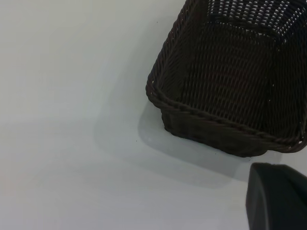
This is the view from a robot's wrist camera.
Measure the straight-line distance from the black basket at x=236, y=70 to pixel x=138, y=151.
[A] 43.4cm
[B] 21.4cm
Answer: B
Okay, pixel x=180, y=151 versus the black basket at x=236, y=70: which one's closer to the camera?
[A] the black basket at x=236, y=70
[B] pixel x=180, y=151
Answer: B
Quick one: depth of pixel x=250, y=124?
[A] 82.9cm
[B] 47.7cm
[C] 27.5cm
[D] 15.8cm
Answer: B
